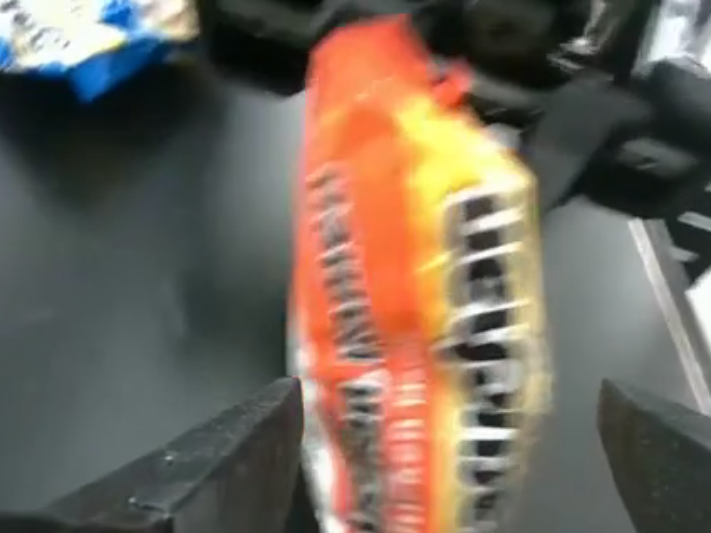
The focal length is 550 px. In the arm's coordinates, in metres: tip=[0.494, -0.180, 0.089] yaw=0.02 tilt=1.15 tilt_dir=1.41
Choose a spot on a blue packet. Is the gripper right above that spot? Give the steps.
Blue packet: at (84, 41)
Where the gripper would land: (454, 401)
Offset right in the image ≈ -0.135 m
Offset up in the image ≈ 0.170 m
Image right, in the arm's axes = (cos(yaw), sin(yaw)) = (cos(0.02), sin(0.02)) = (1.000, 0.020)
Image up, in the arm's axes = (-sin(yaw), cos(yaw)) = (-0.020, 1.000)
Move = offset right × image right + offset up × image up = -0.135 × (1.000, 0.020) + 0.170 × (-0.020, 1.000) = (-0.138, 0.167) m
New position = tip + move = (0.494, -0.180) + (-0.138, 0.167) = (0.356, -0.013) m
Length of the move = √((-0.138)² + 0.167²) = 0.217 m
Lined up (within 0.02 m)? 0.217 ≥ 0.02, so no
